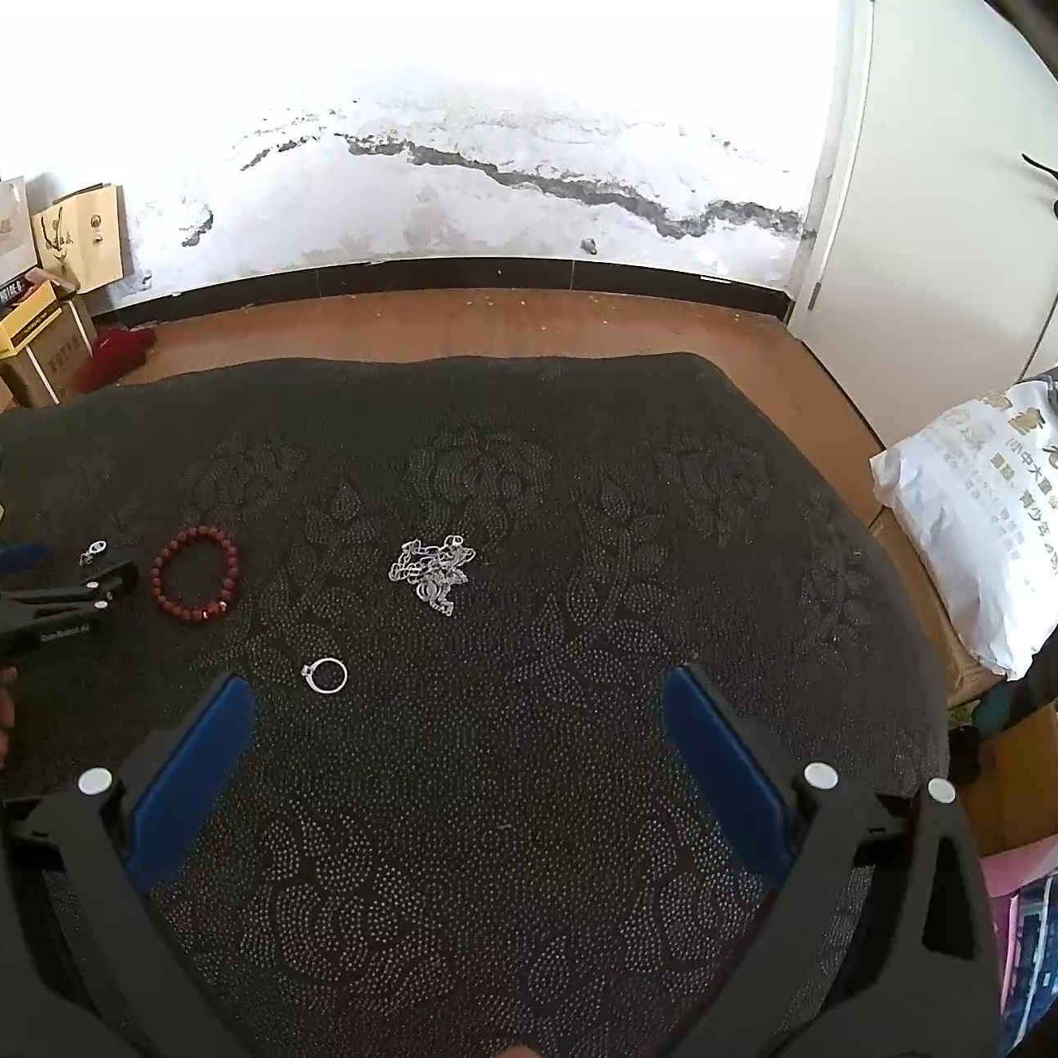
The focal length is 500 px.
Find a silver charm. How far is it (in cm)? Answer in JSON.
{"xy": [432, 570], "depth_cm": 26.4}
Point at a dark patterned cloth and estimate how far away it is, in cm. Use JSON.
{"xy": [464, 854], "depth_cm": 17.7}
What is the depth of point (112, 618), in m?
0.244
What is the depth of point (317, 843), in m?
0.178
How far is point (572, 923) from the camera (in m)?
0.155
